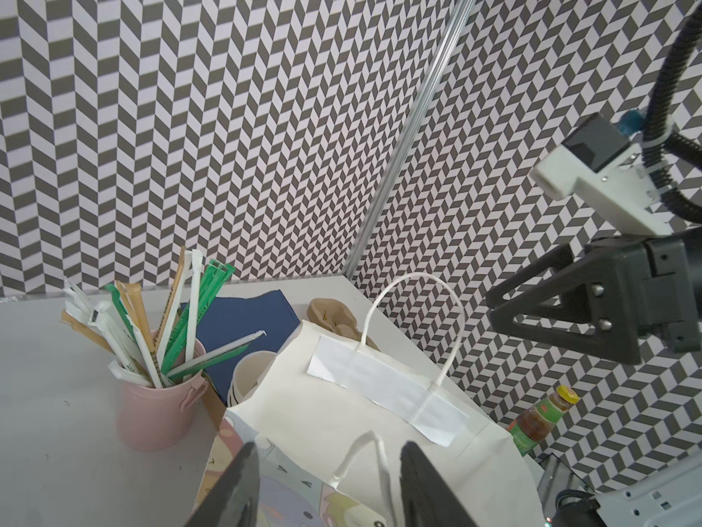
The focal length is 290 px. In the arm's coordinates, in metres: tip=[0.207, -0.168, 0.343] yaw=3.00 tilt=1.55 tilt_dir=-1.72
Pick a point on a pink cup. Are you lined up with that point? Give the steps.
Pink cup: pixel (156, 414)
Spot straight below the gripper: below the picture
Gap right in the picture ≈ -0.105 m
Gap up in the picture ≈ 0.179 m
Picture right, in the arm's axes = (cos(yaw), sin(yaw)) = (cos(3.00), sin(3.00)) = (-0.990, 0.141)
Picture up, in the arm's axes = (-sin(yaw), cos(yaw)) = (-0.141, -0.990)
Move = gap right · picture right + gap up · picture up = -0.105 · (-0.990, 0.141) + 0.179 · (-0.141, -0.990) = (0.079, -0.192) m
Goal = tip + move = (0.207, -0.168) + (0.079, -0.192) = (0.286, -0.360) m
Distance to move = √(0.079² + (-0.192)²) = 0.208 m
Lined up (within 0.02 m)? 0.208 ≥ 0.02, so no
